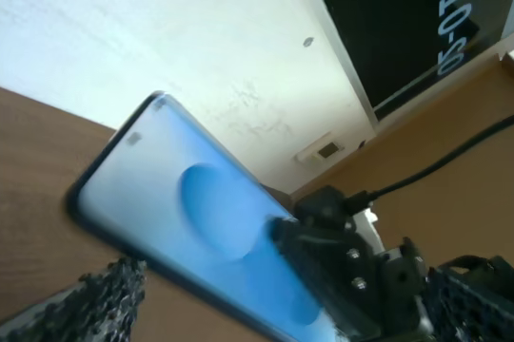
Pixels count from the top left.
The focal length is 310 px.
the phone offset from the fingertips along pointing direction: 0.04 m
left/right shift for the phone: left 0.05 m
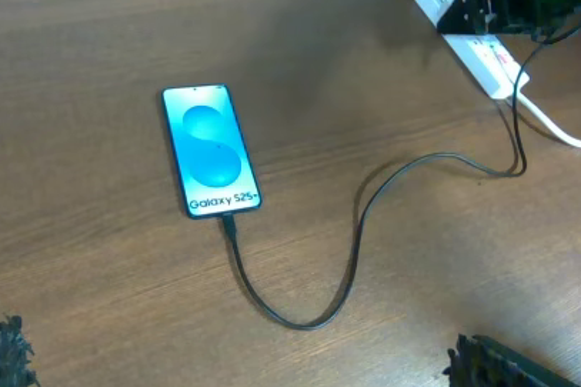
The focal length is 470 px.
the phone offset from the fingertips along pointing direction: 0.35 m
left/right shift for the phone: left 0.03 m
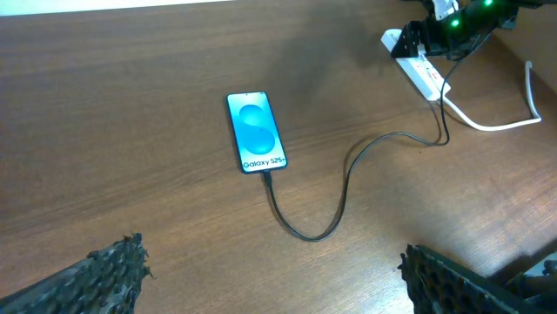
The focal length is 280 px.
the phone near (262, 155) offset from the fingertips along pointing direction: 0.35 m
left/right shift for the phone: left 0.03 m
